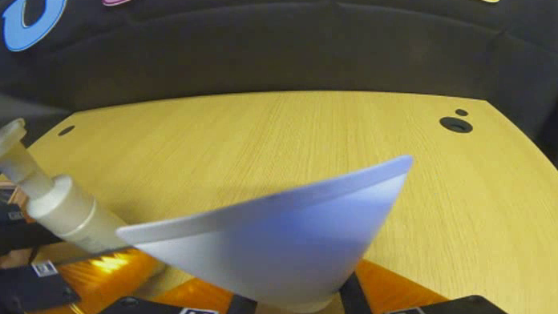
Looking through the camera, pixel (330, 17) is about 0.347 meters away.
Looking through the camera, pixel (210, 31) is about 0.388 meters away.
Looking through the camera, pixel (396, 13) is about 0.308 meters away.
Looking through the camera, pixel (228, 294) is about 0.094 meters away.
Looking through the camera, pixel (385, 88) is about 0.473 meters away.
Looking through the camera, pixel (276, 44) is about 0.413 meters away.
